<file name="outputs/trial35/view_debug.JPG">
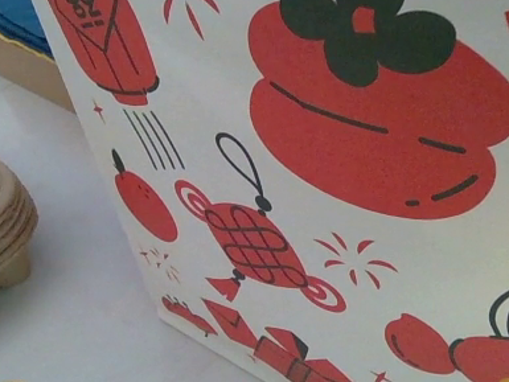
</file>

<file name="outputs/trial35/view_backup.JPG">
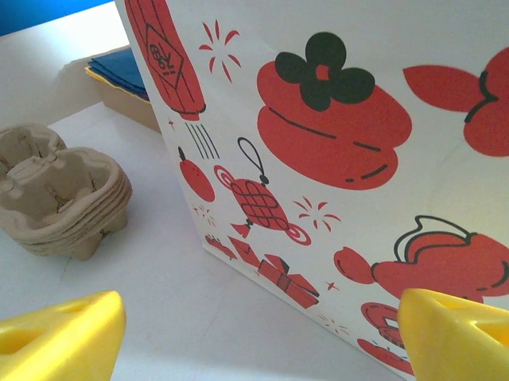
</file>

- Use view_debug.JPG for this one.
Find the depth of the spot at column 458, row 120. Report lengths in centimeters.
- 10.4 centimetres
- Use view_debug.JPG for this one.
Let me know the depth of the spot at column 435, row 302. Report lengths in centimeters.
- 14.3 centimetres
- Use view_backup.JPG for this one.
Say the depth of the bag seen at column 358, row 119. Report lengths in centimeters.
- 10.8 centimetres
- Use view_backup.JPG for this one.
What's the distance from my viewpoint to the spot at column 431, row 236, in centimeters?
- 12.0 centimetres
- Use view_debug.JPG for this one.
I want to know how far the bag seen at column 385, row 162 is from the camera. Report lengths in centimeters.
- 12.2 centimetres
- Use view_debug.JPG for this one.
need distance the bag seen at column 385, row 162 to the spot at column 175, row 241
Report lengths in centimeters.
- 11.7 centimetres
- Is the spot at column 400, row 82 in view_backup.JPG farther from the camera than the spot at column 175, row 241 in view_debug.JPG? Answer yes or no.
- no
